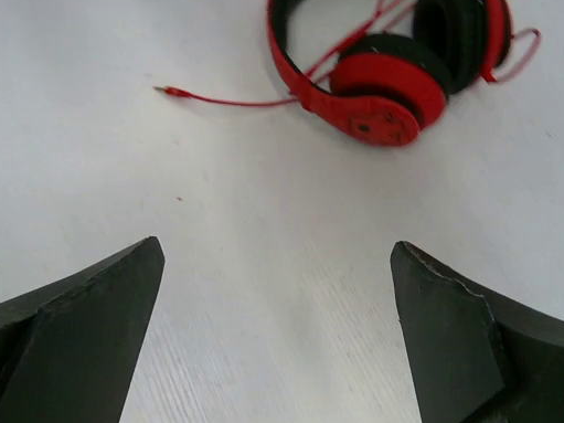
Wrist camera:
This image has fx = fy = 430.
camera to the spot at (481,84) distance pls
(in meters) 0.366m
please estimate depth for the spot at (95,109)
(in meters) 0.358m
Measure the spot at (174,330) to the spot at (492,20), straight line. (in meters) 0.329m
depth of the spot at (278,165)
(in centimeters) 34.9cm
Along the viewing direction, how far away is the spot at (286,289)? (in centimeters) 32.9cm
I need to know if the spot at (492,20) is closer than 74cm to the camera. yes
